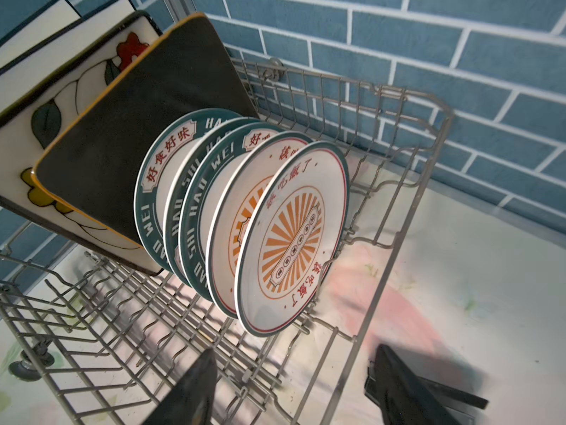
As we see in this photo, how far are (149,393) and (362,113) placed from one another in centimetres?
42.7

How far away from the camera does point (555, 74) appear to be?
20.5 centimetres

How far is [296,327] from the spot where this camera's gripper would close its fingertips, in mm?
206

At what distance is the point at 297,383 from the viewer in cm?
26.0

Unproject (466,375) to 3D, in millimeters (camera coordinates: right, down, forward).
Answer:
(189, 156, 234)

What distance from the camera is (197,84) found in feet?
0.85

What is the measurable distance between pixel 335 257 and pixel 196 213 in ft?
0.62

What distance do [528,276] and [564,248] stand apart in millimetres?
62

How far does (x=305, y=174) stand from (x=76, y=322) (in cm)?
34.6

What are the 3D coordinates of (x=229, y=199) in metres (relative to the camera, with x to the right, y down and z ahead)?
(-0.039, -0.008, 0.178)

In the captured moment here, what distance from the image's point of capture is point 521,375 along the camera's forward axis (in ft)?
0.74

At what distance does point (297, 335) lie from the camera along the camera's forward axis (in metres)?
0.28

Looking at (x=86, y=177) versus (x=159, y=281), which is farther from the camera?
(x=159, y=281)

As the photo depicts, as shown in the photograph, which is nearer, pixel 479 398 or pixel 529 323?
pixel 479 398

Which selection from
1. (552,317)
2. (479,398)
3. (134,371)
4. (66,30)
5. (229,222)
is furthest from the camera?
(134,371)

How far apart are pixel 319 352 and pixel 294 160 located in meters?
0.21

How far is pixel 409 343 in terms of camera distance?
0.26 metres

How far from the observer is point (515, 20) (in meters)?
0.20

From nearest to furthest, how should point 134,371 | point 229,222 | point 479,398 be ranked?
point 229,222 → point 479,398 → point 134,371

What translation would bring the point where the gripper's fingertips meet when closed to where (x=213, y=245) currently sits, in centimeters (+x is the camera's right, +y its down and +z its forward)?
(-5.5, -3.0, 8.4)

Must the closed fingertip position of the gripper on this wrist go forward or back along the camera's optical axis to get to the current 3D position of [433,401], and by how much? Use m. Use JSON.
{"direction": "back", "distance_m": 0.031}

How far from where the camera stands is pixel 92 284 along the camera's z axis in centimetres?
36.8

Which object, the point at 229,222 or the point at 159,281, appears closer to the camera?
the point at 229,222

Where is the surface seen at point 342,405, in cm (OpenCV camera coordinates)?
(6.3, 18.8, 24.3)

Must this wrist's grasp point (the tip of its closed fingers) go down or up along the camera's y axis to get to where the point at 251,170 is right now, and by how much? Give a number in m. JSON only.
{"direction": "up", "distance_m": 0.084}

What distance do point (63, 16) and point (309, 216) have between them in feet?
1.19

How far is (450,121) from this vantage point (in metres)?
0.27
